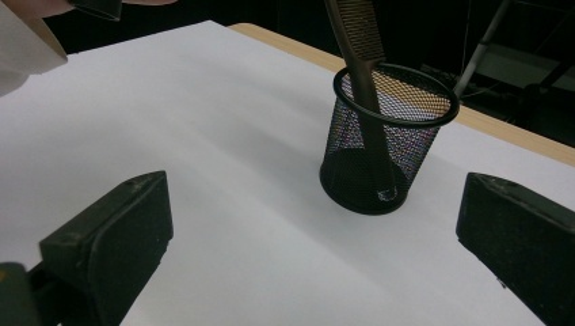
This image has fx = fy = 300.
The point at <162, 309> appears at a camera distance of 18.3 cm.
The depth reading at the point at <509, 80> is 135.0 cm.
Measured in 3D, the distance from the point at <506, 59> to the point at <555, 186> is 134.3 cm.
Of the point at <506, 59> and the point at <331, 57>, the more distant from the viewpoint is the point at <506, 59>.
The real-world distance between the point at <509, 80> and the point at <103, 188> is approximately 166.3 cm.
